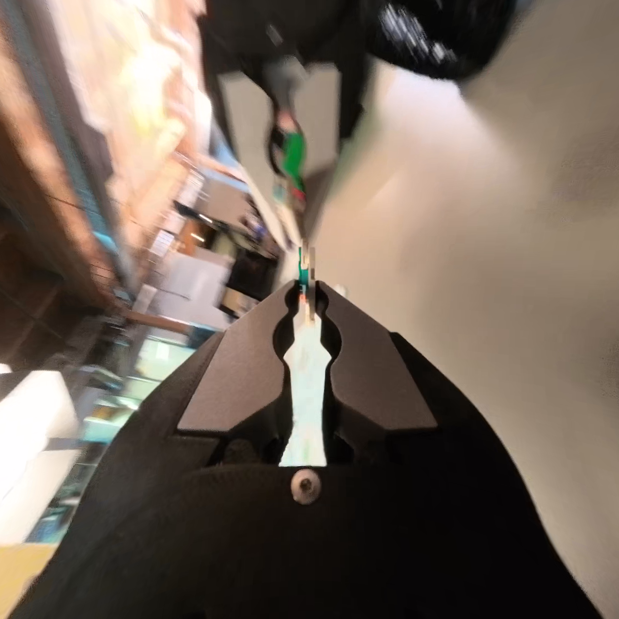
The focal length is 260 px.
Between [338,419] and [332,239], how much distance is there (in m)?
0.387

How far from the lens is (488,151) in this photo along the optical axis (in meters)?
0.166

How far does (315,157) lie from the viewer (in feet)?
0.510

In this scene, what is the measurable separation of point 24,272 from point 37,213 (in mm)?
1302

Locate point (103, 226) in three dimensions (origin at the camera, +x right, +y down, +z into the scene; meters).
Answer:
(-2.582, -1.043, 3.262)

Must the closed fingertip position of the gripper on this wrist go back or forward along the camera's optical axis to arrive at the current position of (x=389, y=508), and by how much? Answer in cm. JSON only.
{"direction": "back", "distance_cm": 10.5}

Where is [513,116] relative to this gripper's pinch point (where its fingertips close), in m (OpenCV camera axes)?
(0.122, -0.100, 0.004)

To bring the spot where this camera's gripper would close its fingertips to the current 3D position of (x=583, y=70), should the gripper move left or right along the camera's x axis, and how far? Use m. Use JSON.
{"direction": "right", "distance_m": 0.132}

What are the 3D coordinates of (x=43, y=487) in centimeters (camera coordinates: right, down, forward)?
(-54.2, 36.4, 52.9)

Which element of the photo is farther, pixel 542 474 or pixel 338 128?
pixel 338 128

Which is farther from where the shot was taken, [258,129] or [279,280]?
[279,280]

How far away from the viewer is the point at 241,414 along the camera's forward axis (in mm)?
67

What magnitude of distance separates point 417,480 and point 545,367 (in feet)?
0.304

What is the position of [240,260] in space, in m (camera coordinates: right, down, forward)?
(-0.625, -0.439, 2.348)

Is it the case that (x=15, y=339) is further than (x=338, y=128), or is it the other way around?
(x=15, y=339)

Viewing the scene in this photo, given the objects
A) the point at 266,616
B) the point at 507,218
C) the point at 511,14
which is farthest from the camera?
the point at 511,14

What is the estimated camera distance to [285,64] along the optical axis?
15.1 cm

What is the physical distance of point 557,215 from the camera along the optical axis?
0.117 meters

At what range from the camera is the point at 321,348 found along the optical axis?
0.332 metres

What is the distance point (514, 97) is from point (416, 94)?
16.9 cm

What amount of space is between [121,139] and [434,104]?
5.663 metres

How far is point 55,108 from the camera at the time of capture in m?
2.128

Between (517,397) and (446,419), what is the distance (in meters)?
0.071

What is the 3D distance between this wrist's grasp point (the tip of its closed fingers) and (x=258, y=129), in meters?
0.095

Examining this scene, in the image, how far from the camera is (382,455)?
0.192ft

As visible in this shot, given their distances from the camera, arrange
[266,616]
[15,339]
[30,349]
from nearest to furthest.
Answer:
[266,616] < [15,339] < [30,349]

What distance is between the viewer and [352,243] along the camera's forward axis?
34.1 centimetres
